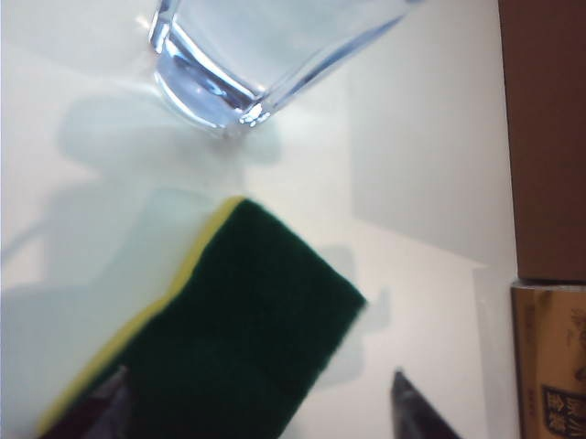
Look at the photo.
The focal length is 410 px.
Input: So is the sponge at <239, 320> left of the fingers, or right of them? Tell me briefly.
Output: Left.
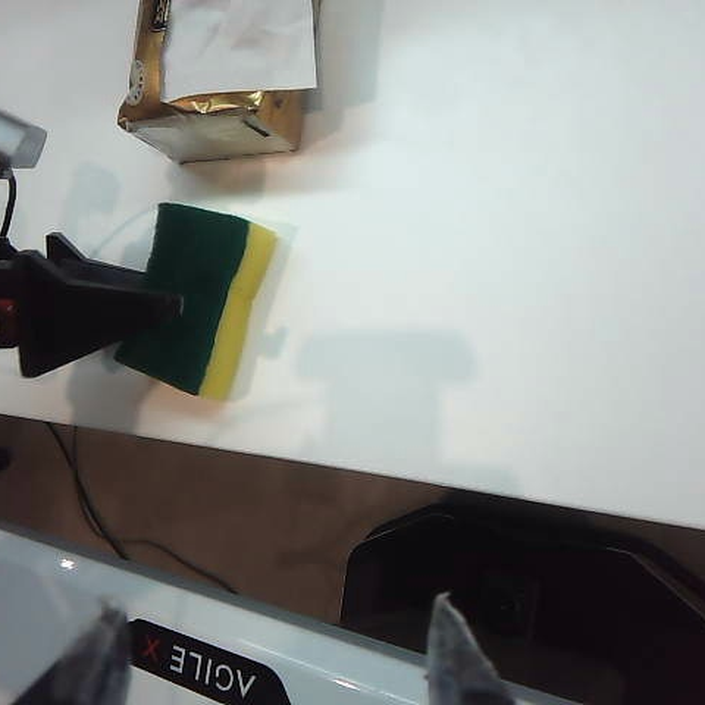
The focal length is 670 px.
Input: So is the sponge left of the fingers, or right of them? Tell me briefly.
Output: Left.
